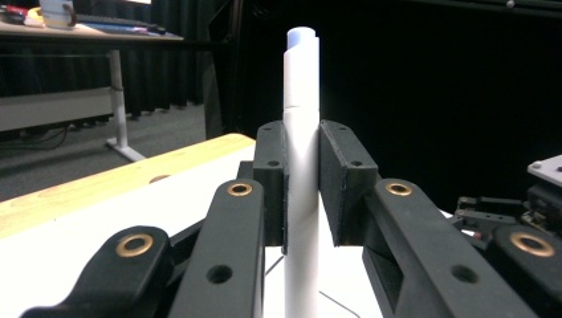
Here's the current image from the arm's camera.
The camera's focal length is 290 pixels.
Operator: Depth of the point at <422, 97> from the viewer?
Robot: ~0.84 meters
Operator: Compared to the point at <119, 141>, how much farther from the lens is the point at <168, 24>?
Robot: ~0.45 meters
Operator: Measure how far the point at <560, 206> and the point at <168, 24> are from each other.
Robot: ~2.46 meters
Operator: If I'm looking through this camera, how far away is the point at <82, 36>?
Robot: ~0.92 meters
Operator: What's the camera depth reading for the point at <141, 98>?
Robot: ~2.29 meters
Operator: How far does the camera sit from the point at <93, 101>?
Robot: ~1.56 meters
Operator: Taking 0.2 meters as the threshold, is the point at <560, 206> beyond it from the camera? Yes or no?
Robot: yes
